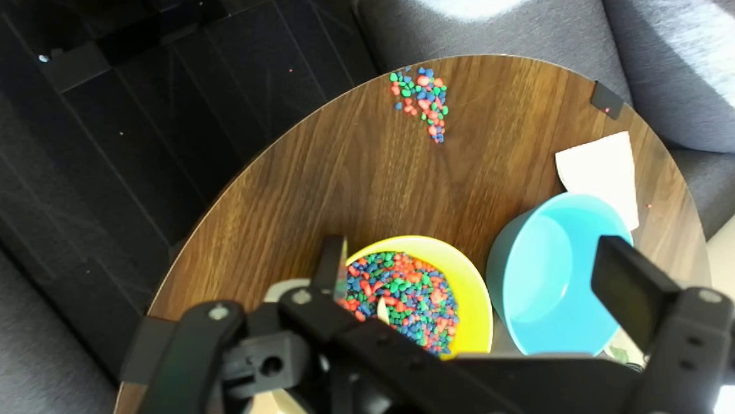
What depth does the camera see the yellow bowl @ (475, 307) at? 40.7 centimeters
How far does point (49, 29) lie from the point of view of this shot? 115.8 centimeters
Hey, which is nearer the camera, point (653, 297) or point (181, 194)? point (653, 297)
